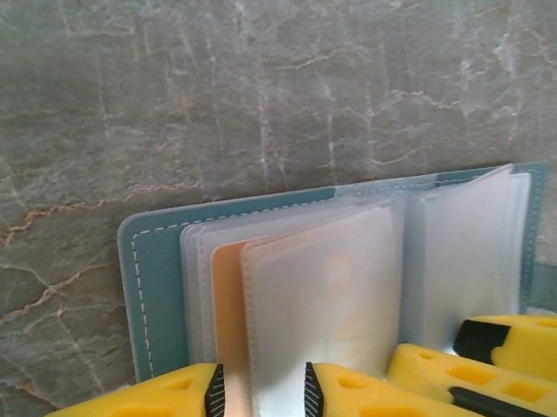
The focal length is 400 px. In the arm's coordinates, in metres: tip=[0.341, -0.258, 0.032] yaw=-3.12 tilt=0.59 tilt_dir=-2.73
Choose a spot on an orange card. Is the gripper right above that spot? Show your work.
Orange card: pixel (228, 324)
Going straight down, the gripper lands at: (248, 366)
Offset right in the picture ~ -0.005 m
Offset up in the picture ~ 0.012 m
Picture right, in the arm's axes = (cos(yaw), sin(yaw)) = (cos(-3.12), sin(-3.12)) = (-1.000, -0.022)
Picture up, in the arm's axes = (-sin(yaw), cos(yaw)) = (0.022, -1.000)
Move = offset right * picture right + offset up * picture up = -0.005 * (-1.000, -0.022) + 0.012 * (0.022, -1.000) = (0.005, -0.012) m
Target = tip + move = (0.341, -0.258) + (0.005, -0.012) = (0.346, -0.270) m
Distance to move = sqrt(0.005**2 + (-0.012)**2) = 0.013 m
Lined up (within 0.02 m)? 0.013 < 0.02, so yes
